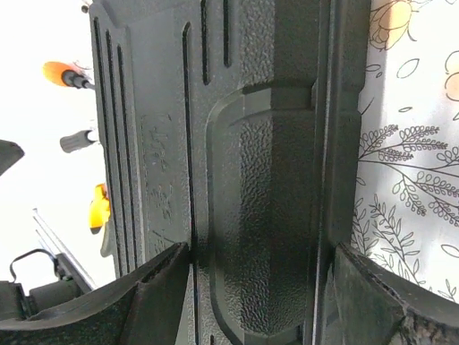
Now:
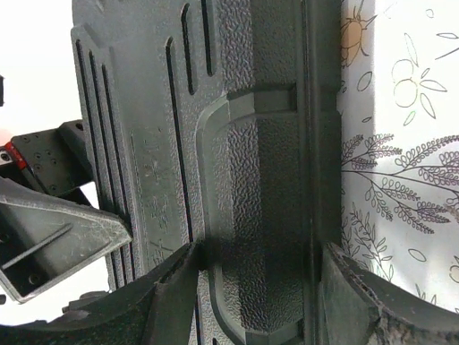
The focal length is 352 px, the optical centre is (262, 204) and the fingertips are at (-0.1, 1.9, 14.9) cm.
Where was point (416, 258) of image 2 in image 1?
[450, 254]
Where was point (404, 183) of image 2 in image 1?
[446, 178]
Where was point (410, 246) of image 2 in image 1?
[443, 242]
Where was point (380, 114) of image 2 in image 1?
[424, 105]
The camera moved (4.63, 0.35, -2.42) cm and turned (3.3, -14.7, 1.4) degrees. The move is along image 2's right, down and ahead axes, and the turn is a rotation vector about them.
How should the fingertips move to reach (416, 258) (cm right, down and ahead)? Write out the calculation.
Same point in image 1: (450, 254)
Lens distortion: small
With the camera's turn undone = (450, 254) rotated by (-3.3, 14.7, -1.4) degrees = (593, 281)
Parallax in x = 593 - 416 = 177 px
Pixels from centre = 593 - 262 = 331 px
Depth = (focal length * move right - pixels from centre * move ahead) / parallax = (352 * 4.63 - 331 * (-2.42)) / 177 = (1629.76 - (-801.02)) / 177 = 2430.78 / 177 = 13.7 cm
Right of the camera = (x - centre x) * depth / focal length = (416 - 262) * 13.7 / 352 = 6.0 cm
Down from the camera = (y - centre y) * depth / focal length = (258 - 204) * 13.7 / 352 = 2.1 cm
Offset = (right, down, depth) - fingertips = (6.0, 2.1, 13.7) - (-0.1, 1.9, 14.9) = (6.1, 0.2, -1.2) cm
If I closed now, would that point be between the fingertips? no
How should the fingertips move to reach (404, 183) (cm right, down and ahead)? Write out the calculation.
Same point in image 1: (446, 178)
Lens distortion: small
With the camera's turn undone = (446, 178) rotated by (-3.3, 14.7, -1.4) degrees = (581, 189)
Parallax in x = 581 - 404 = 177 px
Pixels from centre = 581 - 262 = 319 px
Depth = (focal length * move right - pixels from centre * move ahead) / parallax = (352 * 4.63 - 319 * (-2.42)) / 177 = (1629.76 - (-771.98)) / 177 = 2401.74 / 177 = 13.6 cm
Right of the camera = (x - centre x) * depth / focal length = (404 - 262) * 13.6 / 352 = 5.5 cm
Down from the camera = (y - centre y) * depth / focal length = (183 - 204) * 13.6 / 352 = -0.8 cm
Offset = (right, down, depth) - fingertips = (5.5, -0.8, 13.6) - (-0.1, 1.9, 14.9) = (5.6, -2.7, -1.3) cm
If I closed now, would that point be between the fingertips? no
